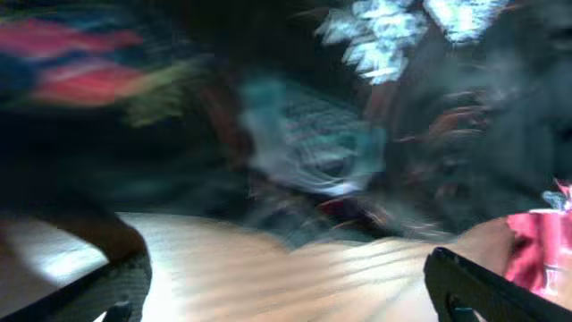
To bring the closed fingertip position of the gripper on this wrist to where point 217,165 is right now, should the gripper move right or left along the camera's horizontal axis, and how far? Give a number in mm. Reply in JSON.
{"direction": "left", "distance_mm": 24}

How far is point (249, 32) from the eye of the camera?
0.316 ft

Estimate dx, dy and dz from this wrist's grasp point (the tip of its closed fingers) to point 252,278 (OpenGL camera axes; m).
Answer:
(-0.015, -0.017, -0.030)

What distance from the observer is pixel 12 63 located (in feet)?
0.217

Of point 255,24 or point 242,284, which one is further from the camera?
point 242,284

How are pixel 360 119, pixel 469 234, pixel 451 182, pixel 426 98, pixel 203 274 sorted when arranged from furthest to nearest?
1. pixel 469 234
2. pixel 451 182
3. pixel 426 98
4. pixel 360 119
5. pixel 203 274

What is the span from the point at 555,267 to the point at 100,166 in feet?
1.630

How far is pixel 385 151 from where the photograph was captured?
157mm

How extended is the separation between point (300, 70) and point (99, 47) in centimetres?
6.6

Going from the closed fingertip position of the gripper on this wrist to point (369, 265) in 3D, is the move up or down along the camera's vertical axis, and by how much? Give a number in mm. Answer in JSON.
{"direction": "down", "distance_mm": 30}

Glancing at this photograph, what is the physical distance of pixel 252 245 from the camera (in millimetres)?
121

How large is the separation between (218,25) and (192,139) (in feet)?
0.121

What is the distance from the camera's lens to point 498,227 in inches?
12.19

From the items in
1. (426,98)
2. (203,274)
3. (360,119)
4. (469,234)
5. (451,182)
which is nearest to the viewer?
(203,274)

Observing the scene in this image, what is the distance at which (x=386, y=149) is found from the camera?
0.515ft

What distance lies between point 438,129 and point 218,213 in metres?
0.148

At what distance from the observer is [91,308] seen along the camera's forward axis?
0.068 metres

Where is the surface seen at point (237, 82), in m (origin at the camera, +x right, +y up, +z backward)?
(-0.017, 0.027, -0.098)

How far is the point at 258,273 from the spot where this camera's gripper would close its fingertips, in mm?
37

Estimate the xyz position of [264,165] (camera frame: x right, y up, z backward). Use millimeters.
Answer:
(-9, -2, -114)

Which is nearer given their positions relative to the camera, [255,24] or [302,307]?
[255,24]

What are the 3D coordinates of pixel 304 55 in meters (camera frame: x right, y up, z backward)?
(0.006, 0.041, -0.111)

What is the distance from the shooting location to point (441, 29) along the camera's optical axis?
15.8cm

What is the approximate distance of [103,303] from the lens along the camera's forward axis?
72 millimetres

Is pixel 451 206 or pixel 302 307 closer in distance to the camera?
pixel 302 307

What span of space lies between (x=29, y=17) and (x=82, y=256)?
6.4cm

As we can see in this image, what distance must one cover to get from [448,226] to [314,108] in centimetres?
17.3
